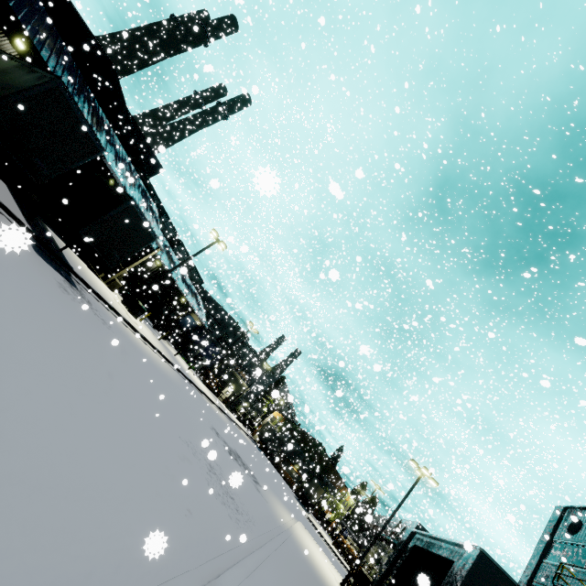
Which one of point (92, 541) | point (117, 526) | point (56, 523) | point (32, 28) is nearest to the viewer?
point (56, 523)

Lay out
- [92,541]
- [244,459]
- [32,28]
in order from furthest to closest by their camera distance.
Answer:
[244,459] → [32,28] → [92,541]

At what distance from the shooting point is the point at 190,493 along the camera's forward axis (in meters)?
8.50

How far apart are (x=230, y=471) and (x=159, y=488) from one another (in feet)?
33.8

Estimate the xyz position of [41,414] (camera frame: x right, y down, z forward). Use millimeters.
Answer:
(-4282, 2067, 4992)

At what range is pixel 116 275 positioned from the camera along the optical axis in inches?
1023

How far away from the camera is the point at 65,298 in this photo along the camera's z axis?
448 inches

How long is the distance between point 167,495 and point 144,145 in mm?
29809

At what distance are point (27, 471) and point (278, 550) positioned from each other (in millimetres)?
11372

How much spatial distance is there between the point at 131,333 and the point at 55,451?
53.5ft

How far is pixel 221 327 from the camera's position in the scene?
1986 inches

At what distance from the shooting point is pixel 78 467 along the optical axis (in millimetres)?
4844

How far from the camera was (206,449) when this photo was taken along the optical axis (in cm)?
1455

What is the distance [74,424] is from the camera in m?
5.67

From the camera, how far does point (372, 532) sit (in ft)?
188

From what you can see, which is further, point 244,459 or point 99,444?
point 244,459

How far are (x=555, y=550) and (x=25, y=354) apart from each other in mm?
30816

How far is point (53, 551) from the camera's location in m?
3.38

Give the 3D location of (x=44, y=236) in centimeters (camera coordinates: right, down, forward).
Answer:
(-1267, -287, 1493)

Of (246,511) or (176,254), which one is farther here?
(176,254)

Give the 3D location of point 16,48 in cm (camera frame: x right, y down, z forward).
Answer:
(-1780, -1568, 1883)

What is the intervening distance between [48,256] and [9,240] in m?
16.5

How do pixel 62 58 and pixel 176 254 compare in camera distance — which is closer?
pixel 62 58
